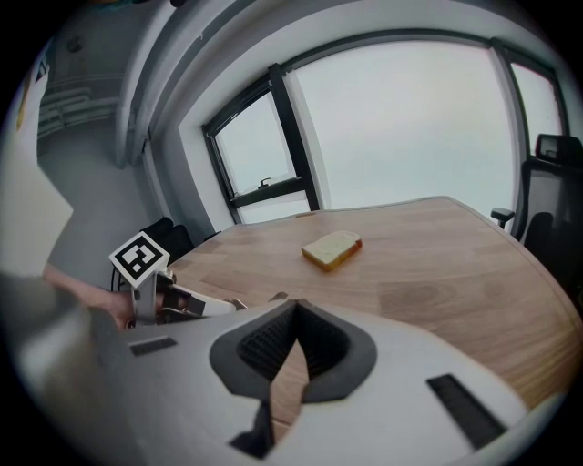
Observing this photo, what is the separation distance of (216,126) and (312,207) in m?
1.21

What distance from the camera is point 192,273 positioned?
0.46 metres

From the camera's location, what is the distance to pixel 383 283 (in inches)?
8.07

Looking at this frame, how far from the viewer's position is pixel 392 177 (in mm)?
753

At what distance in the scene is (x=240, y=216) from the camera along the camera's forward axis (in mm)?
1436

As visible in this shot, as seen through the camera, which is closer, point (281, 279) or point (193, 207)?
point (281, 279)

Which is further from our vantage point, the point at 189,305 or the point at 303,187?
the point at 303,187

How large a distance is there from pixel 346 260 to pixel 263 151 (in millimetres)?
1105

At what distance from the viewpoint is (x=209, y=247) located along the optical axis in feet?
2.40

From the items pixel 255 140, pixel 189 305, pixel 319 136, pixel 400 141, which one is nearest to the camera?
pixel 189 305

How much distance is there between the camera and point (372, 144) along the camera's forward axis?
71.9cm

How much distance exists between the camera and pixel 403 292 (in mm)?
174

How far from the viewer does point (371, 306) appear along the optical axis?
17.8cm

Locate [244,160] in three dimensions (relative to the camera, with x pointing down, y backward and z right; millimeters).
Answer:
(-647, -1144, -461)

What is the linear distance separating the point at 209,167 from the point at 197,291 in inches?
50.17

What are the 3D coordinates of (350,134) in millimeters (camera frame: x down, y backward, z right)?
(-626, -747, 358)

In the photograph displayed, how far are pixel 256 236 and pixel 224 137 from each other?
3.778 feet

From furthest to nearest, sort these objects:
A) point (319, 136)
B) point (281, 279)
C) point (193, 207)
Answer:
point (193, 207) > point (319, 136) > point (281, 279)

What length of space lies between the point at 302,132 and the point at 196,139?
1.06 meters

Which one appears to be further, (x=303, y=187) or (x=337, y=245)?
(x=303, y=187)

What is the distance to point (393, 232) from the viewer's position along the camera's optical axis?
330mm

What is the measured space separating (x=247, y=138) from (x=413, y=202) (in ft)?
4.16

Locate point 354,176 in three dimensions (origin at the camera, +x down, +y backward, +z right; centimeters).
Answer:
(-37.5, -86.1, 41.0)
